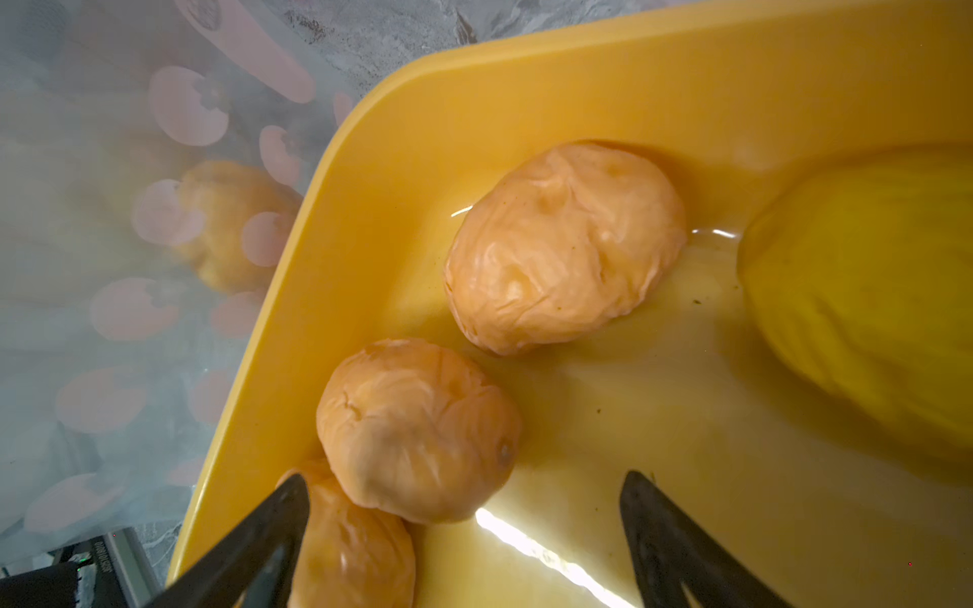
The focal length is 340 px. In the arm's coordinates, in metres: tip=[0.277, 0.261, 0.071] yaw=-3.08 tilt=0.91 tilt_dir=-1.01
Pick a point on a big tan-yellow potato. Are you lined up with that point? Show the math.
Big tan-yellow potato: at (356, 560)
Spot straight below the gripper: (495, 484)
Offset right in the picture ≈ -0.056 m
Offset up in the picture ≈ -0.029 m
Picture right, in the arm's axes = (cos(yaw), sin(yaw)) = (cos(-3.08), sin(-3.08)) = (-0.998, -0.062)
Picture up, in the arm's axes = (-sin(yaw), cos(yaw)) = (0.062, -0.998)
Move = offset right × picture right + offset up × picture up = -0.056 × (-0.998, -0.062) + (-0.029) × (0.062, -0.998) = (0.054, 0.032) m
Target = tip + move = (0.277, 0.261) + (0.054, 0.032) = (0.331, 0.293) m
Length of the move = √(0.054² + 0.032²) = 0.063 m
Lined up (within 0.02 m)? 0.063 ≥ 0.02, so no
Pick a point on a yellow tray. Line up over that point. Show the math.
Yellow tray: at (745, 91)
Spot straight below the gripper: (495, 484)
Offset right in the picture ≈ 0.079 m
Offset up in the picture ≈ 0.090 m
Picture right, in the arm's axes = (cos(yaw), sin(yaw)) = (cos(-3.08), sin(-3.08)) = (-0.998, -0.062)
Picture up, in the arm's axes = (-sin(yaw), cos(yaw)) = (0.062, -0.998)
Move = offset right × picture right + offset up × picture up = 0.079 × (-0.998, -0.062) + 0.090 × (0.062, -0.998) = (-0.073, -0.095) m
Target = tip + move = (0.277, 0.261) + (-0.073, -0.095) = (0.204, 0.166) m
Length of the move = √((-0.073)² + (-0.095)²) = 0.120 m
Lined up already (within 0.02 m)? 0.120 ≥ 0.02, so no
